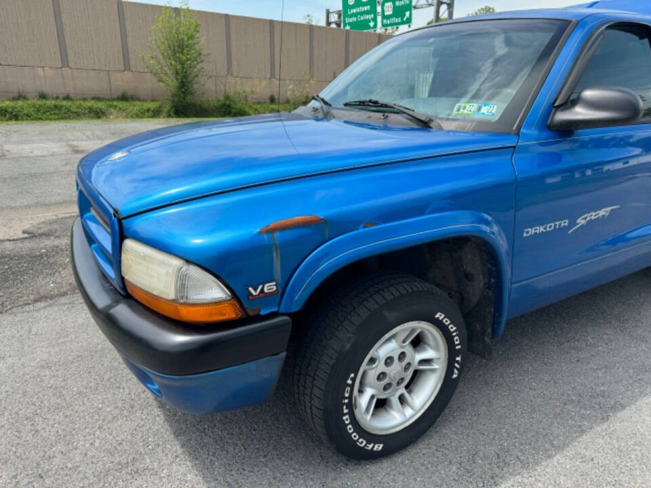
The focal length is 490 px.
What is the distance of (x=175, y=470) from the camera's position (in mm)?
1921

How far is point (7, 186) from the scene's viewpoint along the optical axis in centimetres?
633

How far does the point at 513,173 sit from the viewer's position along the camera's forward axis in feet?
6.58

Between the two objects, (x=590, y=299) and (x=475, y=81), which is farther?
(x=590, y=299)

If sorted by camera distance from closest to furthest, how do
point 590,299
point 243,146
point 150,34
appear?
point 243,146, point 590,299, point 150,34

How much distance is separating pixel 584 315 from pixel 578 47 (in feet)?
5.68

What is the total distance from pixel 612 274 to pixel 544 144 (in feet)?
3.37

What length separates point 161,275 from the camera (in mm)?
1515

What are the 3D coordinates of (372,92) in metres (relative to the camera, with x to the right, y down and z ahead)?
(0.27, -0.87, 2.81)

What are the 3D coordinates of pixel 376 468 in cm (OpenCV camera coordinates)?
(20, 89, 194)

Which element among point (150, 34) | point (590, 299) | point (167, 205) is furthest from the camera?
point (150, 34)

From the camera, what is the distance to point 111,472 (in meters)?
1.90

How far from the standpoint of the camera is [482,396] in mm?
2371

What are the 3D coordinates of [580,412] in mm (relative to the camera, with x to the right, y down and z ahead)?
(1175, 778, 2254)

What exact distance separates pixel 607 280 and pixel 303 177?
197 centimetres

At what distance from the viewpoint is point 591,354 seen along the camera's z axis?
2.73 metres

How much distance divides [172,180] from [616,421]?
7.09ft

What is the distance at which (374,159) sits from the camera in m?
1.80

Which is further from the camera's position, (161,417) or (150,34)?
(150,34)

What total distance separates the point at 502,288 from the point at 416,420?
669mm

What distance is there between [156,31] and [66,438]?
20.9 m

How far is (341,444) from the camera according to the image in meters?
1.85

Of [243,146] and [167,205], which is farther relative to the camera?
[243,146]
